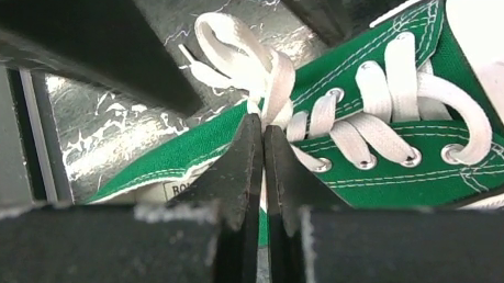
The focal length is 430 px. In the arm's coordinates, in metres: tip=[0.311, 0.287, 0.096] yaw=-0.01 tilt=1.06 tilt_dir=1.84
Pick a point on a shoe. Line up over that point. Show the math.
Shoe: pixel (473, 95)
Where the gripper would land: (339, 133)
Error right in the image ≈ 0.066 m
Error up in the image ≈ 0.013 m
Image right, in the arm's axes = (cos(yaw), sin(yaw)) = (cos(-0.01), sin(-0.01)) = (1.000, -0.010)
Image up, in the arm's axes = (-sin(yaw), cos(yaw)) = (0.010, 1.000)
Move = error right × image right + error up × image up = 0.066 × (1.000, -0.010) + 0.013 × (0.010, 1.000) = (0.066, 0.012) m
New position = tip + move = (0.311, 0.287) + (0.066, 0.012) = (0.377, 0.299) m
Length of the move = √(0.066² + 0.012²) = 0.067 m
Lined up to begin with (within 0.02 m)? 0.067 ≥ 0.02, so no
